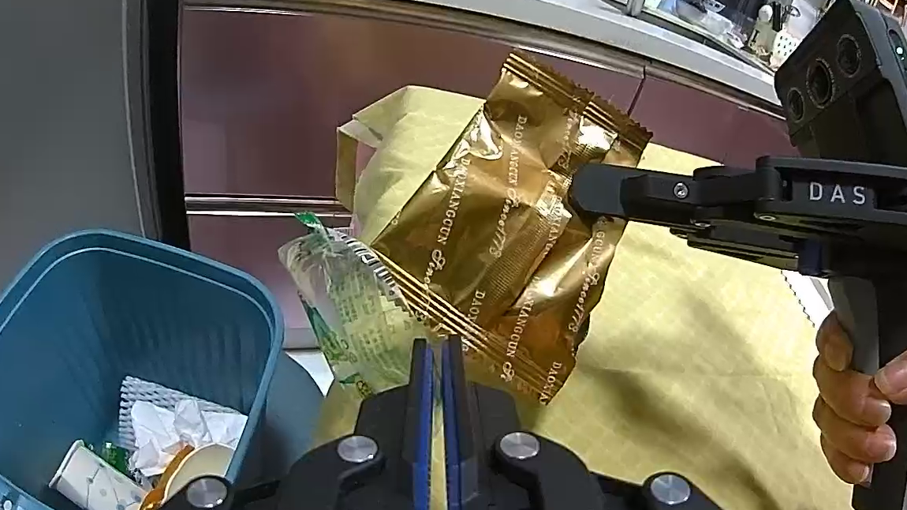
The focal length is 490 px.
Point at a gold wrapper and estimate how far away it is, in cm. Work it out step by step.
Position in the image: (487, 249)
Edge pixels: (444, 158), (604, 277)
Size in the image = √((604 − 444)² + (277 − 158)²) = 199 px
Physical size ≈ 7.5 cm
Distance = focal length × physical size / size in the image = 490 × 7.5 / 199 = 18.5 cm
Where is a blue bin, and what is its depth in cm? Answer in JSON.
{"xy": [101, 307], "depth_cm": 30.2}
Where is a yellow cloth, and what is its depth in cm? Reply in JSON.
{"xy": [692, 378], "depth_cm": 24.0}
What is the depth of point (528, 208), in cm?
17.2
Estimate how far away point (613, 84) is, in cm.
74.1
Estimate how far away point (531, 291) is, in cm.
17.1
